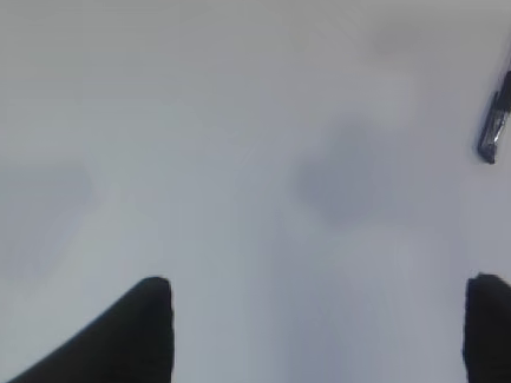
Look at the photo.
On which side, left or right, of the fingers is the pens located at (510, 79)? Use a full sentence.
In this image, the pens located at (510, 79) sits on the gripper's right.
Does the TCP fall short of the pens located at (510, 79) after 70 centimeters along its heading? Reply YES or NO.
NO
